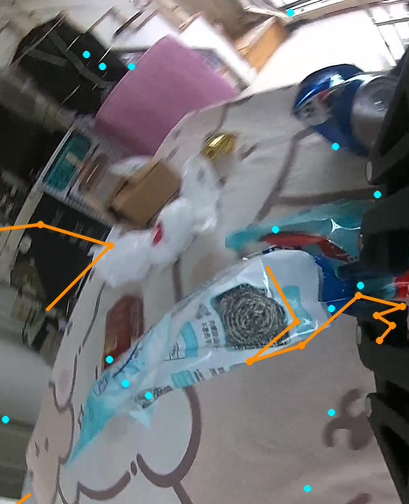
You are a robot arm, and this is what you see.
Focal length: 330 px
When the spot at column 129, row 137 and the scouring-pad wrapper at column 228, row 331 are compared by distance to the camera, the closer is the scouring-pad wrapper at column 228, row 331.
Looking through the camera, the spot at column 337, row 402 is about 15.9 centimetres away.
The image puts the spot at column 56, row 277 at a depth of 189.5 centimetres.
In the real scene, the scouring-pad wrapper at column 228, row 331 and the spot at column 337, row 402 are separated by 8.6 centimetres, point to point.
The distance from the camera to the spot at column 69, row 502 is 32.3 centimetres.
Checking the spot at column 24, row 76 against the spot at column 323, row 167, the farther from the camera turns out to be the spot at column 24, row 76.
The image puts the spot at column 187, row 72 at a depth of 179.7 centimetres.
